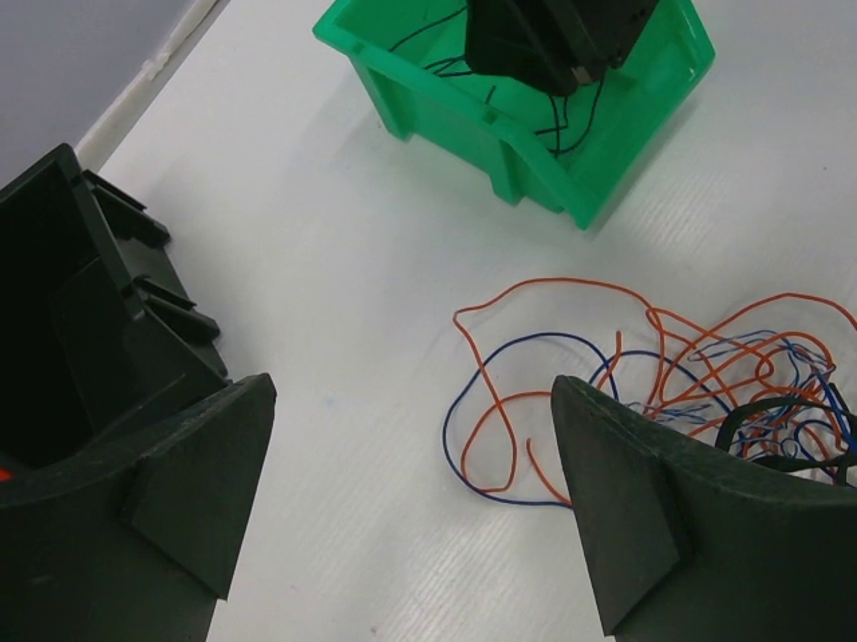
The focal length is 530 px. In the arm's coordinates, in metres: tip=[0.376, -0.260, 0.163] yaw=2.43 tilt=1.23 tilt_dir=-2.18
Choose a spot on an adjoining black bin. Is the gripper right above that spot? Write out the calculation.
Adjoining black bin: pixel (131, 444)
Where the gripper would land: (495, 442)
Gap right in the image ≈ -0.034 m
Gap up in the image ≈ -0.022 m
Image right, in the arm's axes = (cos(yaw), sin(yaw)) = (cos(2.43), sin(2.43)) = (-0.757, 0.653)
Image up, in the arm's axes = (-sin(yaw), cos(yaw)) = (-0.653, -0.757)
Move = gap right × image right + gap up × image up = -0.034 × (-0.757, 0.653) + (-0.022) × (-0.653, -0.757) = (0.040, -0.006) m
New position = tip + move = (0.376, -0.260) + (0.040, -0.006) = (0.416, -0.266) m
Length of the move = √(0.040² + (-0.006)²) = 0.040 m
Lined up (within 0.02 m)? 0.040 ≥ 0.02, so no
